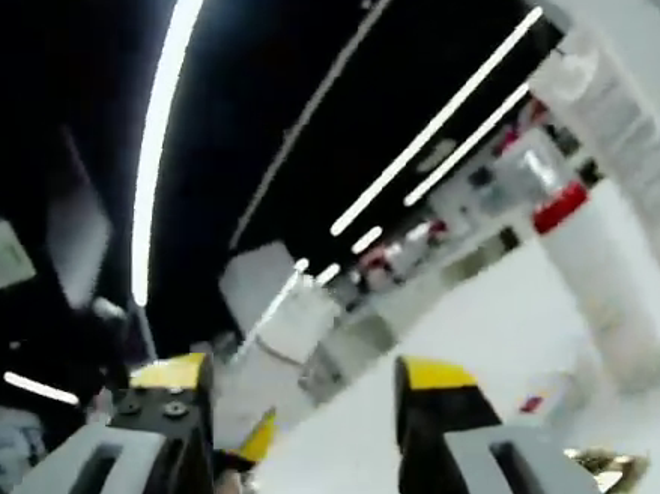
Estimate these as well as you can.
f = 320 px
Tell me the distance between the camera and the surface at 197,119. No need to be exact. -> 2.4 metres.
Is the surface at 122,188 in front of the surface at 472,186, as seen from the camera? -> Yes.
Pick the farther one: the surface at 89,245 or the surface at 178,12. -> The surface at 178,12.
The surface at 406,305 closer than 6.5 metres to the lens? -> Yes.
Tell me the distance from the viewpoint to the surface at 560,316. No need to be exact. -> 0.3 metres.
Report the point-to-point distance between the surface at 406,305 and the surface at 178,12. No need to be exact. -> 2.9 metres.
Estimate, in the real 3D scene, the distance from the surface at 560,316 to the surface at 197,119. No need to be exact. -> 2.8 metres.
